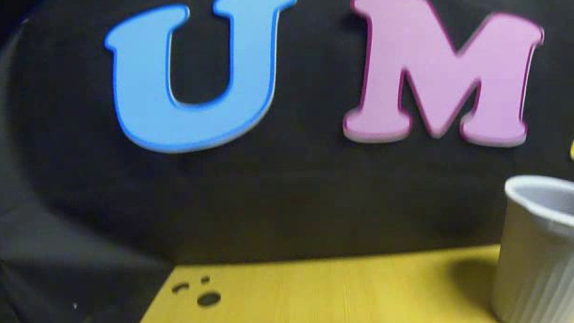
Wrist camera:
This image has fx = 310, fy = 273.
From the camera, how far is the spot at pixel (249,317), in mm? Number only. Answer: 453
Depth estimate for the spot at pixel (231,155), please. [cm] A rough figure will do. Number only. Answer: 47
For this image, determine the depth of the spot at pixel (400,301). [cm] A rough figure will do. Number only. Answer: 42
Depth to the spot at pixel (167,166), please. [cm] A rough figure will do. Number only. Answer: 49
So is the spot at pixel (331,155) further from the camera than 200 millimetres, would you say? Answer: Yep
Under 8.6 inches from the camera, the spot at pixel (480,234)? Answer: Nope
